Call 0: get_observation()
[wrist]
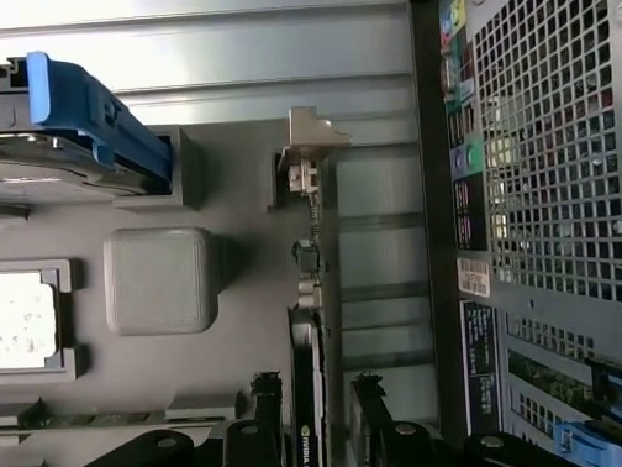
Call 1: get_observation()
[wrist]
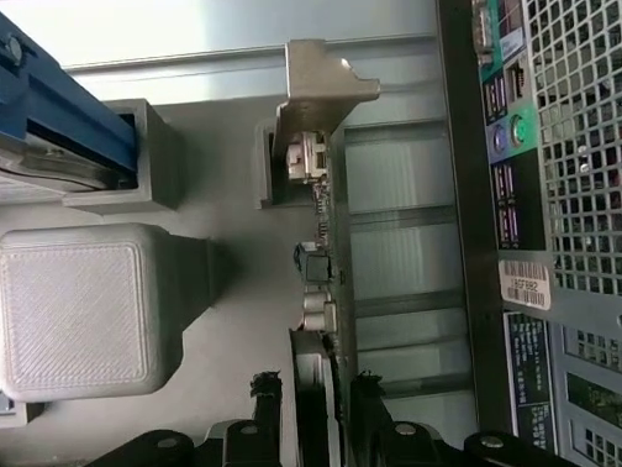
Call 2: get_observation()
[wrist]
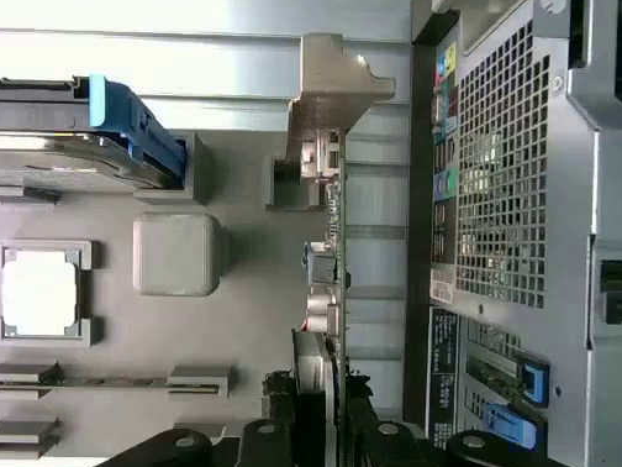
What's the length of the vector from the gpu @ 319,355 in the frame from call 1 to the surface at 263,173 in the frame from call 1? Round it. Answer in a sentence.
The distance of the gpu @ 319,355 in the frame from call 1 from the surface at 263,173 in the frame from call 1 is about 3 inches.
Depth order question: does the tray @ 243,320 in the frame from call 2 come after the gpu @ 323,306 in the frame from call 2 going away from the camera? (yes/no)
Yes
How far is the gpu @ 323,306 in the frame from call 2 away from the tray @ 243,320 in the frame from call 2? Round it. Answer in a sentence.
The real-world distance between the gpu @ 323,306 in the frame from call 2 and the tray @ 243,320 in the frame from call 2 is approximately 6 inches.
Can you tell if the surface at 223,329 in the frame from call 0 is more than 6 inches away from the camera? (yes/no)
Yes
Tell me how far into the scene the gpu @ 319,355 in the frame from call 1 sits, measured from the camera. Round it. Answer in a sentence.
Measured from the camera, the gpu @ 319,355 in the frame from call 1 is 6 inches away.
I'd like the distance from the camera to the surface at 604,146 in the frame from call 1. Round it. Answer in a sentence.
The depth of the surface at 604,146 in the frame from call 1 is 6 inches.
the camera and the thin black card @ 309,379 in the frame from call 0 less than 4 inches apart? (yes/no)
No
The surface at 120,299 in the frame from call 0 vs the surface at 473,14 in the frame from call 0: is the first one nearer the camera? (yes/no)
Yes
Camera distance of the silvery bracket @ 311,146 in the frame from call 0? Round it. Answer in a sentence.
The silvery bracket @ 311,146 in the frame from call 0 lies at roughly 6 inches from the camera.
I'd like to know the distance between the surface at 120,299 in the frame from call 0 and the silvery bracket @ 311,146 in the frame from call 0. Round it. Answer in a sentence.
The actual distance between the surface at 120,299 in the frame from call 0 and the silvery bracket @ 311,146 in the frame from call 0 is close to 3 inches.
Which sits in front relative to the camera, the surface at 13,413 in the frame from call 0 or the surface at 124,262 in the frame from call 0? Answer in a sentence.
Comparing the surface at 13,413 in the frame from call 0 and the surface at 124,262 in the frame from call 0, the smaller distance from the camera belongs to the surface at 124,262 in the frame from call 0.
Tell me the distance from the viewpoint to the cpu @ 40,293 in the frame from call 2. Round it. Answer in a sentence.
Looking through the camera, the cpu @ 40,293 in the frame from call 2 is about 11 inches away.
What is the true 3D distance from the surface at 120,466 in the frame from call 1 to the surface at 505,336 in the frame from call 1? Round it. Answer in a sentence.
Measured point to point, the surface at 120,466 in the frame from call 1 and the surface at 505,336 in the frame from call 1 are 7 inches apart.
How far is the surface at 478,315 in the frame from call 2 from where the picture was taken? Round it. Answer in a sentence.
The surface at 478,315 in the frame from call 2 sits 9 inches from the camera.
